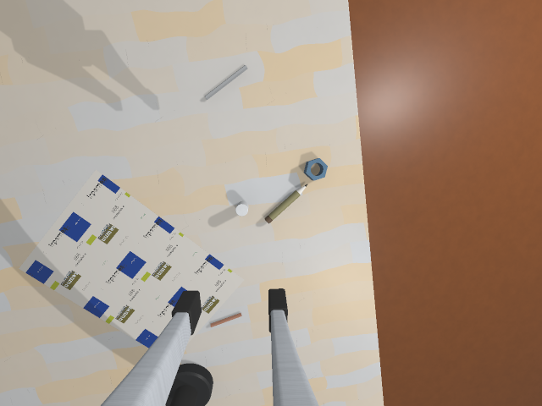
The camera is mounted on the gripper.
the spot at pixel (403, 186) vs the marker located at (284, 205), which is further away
the spot at pixel (403, 186)
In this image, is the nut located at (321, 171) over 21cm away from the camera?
yes
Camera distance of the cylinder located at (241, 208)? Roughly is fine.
approximately 32cm
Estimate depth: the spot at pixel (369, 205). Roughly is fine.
approximately 121cm
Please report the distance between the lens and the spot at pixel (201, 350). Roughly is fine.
approximately 39cm
